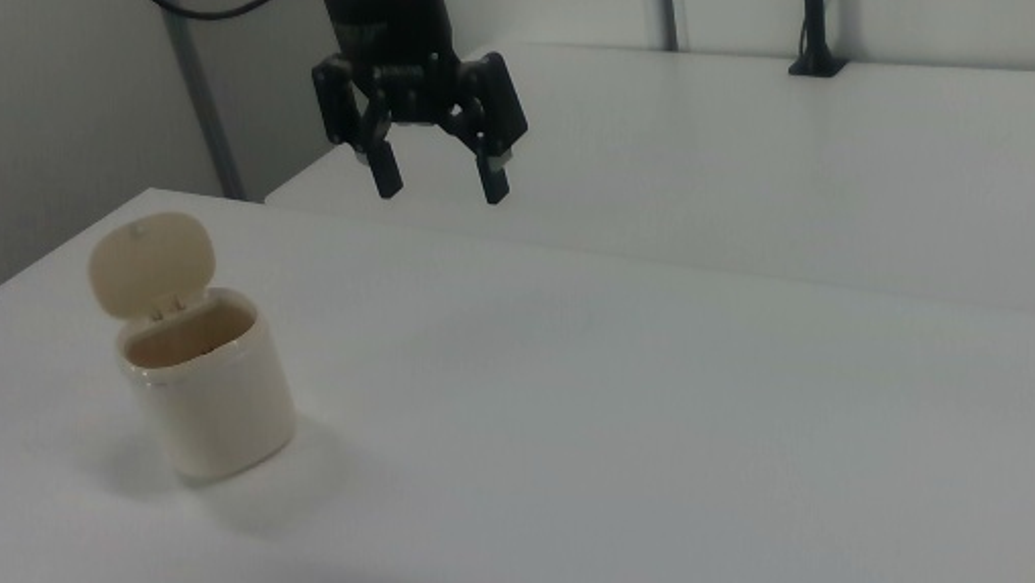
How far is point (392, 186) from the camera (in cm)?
90.2
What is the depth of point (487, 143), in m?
0.83
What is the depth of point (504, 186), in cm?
85.4
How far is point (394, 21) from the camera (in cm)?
78.1
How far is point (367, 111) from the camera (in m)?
0.85
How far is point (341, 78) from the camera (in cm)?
85.7
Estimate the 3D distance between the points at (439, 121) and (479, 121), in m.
0.03
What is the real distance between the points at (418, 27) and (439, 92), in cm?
4.8
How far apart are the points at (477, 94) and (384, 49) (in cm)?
6.5
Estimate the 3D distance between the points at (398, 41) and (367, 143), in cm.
10.7
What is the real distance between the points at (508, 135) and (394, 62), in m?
0.09
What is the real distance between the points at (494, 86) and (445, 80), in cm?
3.3
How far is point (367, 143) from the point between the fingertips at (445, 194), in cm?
6.4
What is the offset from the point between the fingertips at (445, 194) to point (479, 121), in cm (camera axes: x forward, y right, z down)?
-4.2, 3.0, -4.6
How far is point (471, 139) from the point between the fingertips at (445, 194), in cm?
7.0
